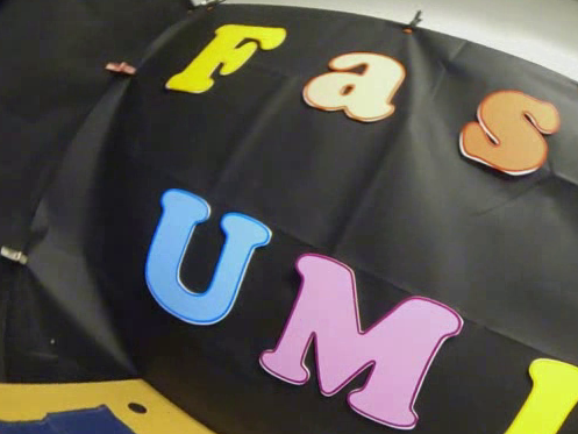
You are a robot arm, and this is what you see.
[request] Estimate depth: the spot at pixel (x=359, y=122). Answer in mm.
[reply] 796
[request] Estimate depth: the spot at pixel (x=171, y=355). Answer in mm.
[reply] 792
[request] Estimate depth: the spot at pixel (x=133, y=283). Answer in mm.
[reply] 845
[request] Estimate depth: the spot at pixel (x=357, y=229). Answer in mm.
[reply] 715
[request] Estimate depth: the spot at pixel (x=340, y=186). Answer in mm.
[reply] 760
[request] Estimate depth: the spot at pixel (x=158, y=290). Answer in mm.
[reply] 811
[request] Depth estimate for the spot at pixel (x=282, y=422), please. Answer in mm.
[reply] 671
